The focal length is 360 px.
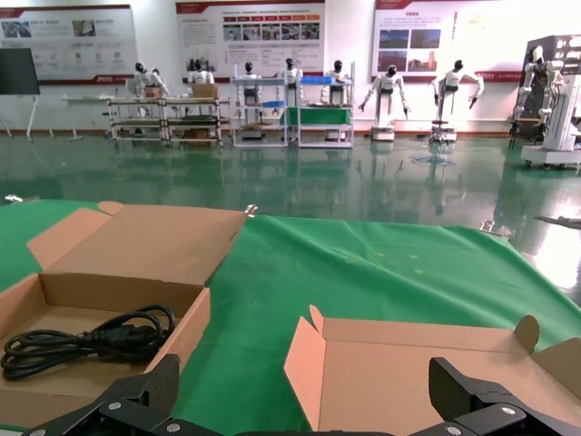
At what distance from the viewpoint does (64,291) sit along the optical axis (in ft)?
1.603

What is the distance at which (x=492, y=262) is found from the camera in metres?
0.615

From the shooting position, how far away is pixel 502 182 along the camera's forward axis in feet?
12.678

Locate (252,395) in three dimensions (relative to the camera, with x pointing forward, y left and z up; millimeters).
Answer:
(363, 41, -180)

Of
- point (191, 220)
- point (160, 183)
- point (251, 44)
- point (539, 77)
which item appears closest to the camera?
point (191, 220)

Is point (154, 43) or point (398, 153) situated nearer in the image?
point (398, 153)

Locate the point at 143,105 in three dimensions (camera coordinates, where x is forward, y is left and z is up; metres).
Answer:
(5.711, 2.399, 1.846)

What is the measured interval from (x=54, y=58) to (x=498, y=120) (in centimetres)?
732.7

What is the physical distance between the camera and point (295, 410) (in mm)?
347

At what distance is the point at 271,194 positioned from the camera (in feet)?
11.305

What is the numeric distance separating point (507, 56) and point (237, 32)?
4.066 metres

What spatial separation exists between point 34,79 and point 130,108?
5.419ft

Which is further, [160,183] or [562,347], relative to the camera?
[160,183]

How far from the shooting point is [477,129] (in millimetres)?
5604

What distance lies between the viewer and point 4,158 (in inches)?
190.10

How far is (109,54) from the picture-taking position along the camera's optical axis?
580.0cm

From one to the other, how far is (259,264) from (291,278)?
0.228 ft

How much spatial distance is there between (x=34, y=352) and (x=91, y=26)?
690.6 cm

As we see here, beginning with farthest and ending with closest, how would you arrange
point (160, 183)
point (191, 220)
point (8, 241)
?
point (160, 183), point (8, 241), point (191, 220)

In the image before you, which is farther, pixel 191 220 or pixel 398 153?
pixel 398 153

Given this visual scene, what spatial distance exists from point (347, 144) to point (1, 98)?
5994 mm

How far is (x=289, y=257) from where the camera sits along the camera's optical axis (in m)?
0.628

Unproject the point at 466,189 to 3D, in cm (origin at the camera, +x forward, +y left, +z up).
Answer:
(361.8, -177.5, 31.4)
